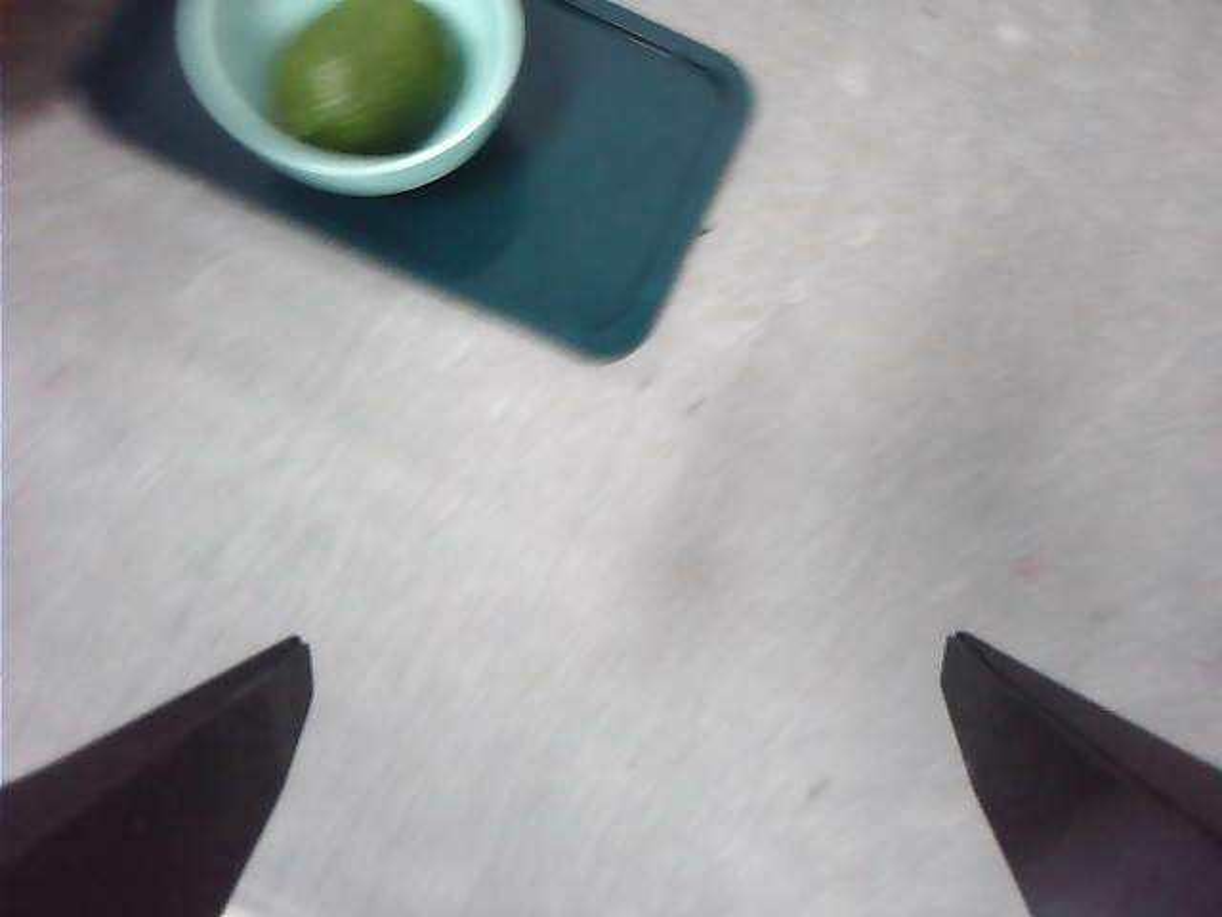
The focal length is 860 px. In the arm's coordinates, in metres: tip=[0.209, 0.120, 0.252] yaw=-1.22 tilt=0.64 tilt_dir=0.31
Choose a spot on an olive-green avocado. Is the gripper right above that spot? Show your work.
Olive-green avocado: pixel (363, 71)
Spot straight below the gripper: (602, 684)
Gap right in the picture ≈ -0.097 m
Gap up in the picture ≈ 0.227 m
Picture right, in the arm's axes = (cos(yaw), sin(yaw)) = (cos(-1.22), sin(-1.22)) = (0.344, -0.939)
Picture up, in the arm's axes = (-sin(yaw), cos(yaw)) = (0.939, 0.344)
Move = gap right × picture right + gap up × picture up = -0.097 × (0.344, -0.939) + 0.227 × (0.939, 0.344) = (0.180, 0.169) m
Goal = tip + move = (0.209, 0.120) + (0.180, 0.169) = (0.389, 0.289) m
Distance to move = √(0.180² + 0.169²) = 0.247 m
Lined up (within 0.02 m)? 0.247 ≥ 0.02, so no
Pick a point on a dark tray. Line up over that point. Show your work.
Dark tray: pixel (602, 190)
Spot straight below the gripper: (602, 684)
Gap right in the picture ≈ -0.003 m
Gap up in the picture ≈ 0.217 m
Picture right, in the arm's axes = (cos(yaw), sin(yaw)) = (cos(-1.22), sin(-1.22)) = (0.344, -0.939)
Picture up, in the arm's axes = (-sin(yaw), cos(yaw)) = (0.939, 0.344)
Move = gap right × picture right + gap up × picture up = -0.003 × (0.344, -0.939) + 0.217 × (0.939, 0.344) = (0.203, 0.077) m
Goal = tip + move = (0.209, 0.120) + (0.203, 0.077) = (0.412, 0.197) m
Distance to move = √(0.203² + 0.077²) = 0.217 m
Lined up already (within 0.02 m)? 0.217 ≥ 0.02, so no
